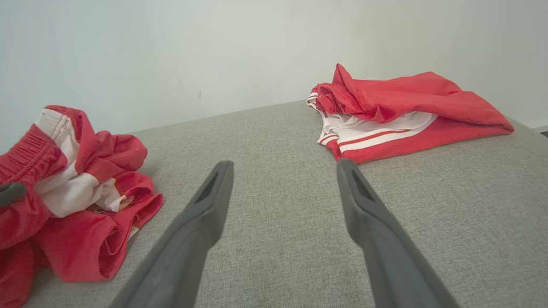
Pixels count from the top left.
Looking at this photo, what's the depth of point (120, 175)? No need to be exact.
0.26 metres

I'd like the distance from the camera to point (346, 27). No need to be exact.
0.58 metres

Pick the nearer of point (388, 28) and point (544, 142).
Point (544, 142)

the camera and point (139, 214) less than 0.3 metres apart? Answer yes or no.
Yes

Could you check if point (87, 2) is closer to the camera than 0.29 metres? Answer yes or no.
No

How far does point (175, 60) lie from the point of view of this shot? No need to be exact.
0.59 metres

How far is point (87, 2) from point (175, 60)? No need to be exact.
0.19 metres

